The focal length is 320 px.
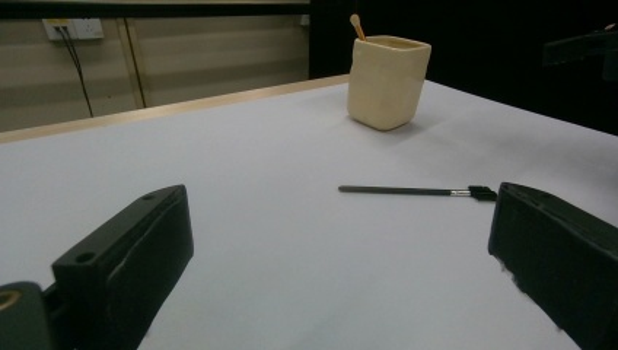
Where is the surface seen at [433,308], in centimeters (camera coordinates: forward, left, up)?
(20.7, -8.3, -8.8)

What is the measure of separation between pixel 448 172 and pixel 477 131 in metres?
0.148

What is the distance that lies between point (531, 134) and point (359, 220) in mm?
355

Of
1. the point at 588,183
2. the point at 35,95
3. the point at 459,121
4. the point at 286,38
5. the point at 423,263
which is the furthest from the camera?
the point at 286,38

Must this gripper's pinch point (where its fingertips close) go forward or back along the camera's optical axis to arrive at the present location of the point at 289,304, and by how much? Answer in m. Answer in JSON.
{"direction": "forward", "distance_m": 0.091}

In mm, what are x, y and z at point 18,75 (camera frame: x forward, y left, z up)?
(1104, 1021, 351)

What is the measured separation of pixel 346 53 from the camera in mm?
1251

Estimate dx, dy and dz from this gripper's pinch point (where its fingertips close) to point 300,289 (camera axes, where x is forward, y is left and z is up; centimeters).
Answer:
(10.0, 1.6, -7.1)

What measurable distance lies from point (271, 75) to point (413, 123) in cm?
141.6

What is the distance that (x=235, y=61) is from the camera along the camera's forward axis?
1.591 metres

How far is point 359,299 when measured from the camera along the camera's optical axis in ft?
0.685

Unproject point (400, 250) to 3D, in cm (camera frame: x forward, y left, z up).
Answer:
(25.0, -7.3, -6.0)

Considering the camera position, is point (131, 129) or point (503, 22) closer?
point (131, 129)

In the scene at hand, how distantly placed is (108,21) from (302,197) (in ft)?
4.369

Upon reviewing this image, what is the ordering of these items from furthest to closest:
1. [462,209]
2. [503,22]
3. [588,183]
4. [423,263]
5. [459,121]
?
1. [503,22]
2. [459,121]
3. [588,183]
4. [462,209]
5. [423,263]

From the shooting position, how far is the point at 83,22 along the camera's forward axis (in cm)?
114.2

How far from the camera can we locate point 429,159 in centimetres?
37.9

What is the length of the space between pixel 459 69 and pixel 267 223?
0.835 metres

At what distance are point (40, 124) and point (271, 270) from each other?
143.1 cm

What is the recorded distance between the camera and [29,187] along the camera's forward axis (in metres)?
0.286

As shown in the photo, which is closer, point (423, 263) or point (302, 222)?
point (423, 263)

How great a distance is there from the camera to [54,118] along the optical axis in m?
1.230

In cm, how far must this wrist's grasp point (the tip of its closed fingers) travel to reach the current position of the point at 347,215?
17.4

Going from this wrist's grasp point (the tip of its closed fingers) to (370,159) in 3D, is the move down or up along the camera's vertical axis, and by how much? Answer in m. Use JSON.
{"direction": "up", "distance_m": 0.024}

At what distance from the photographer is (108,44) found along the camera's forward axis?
123.6 cm

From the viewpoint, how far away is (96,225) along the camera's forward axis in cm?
25.2

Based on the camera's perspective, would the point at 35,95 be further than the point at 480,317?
Yes
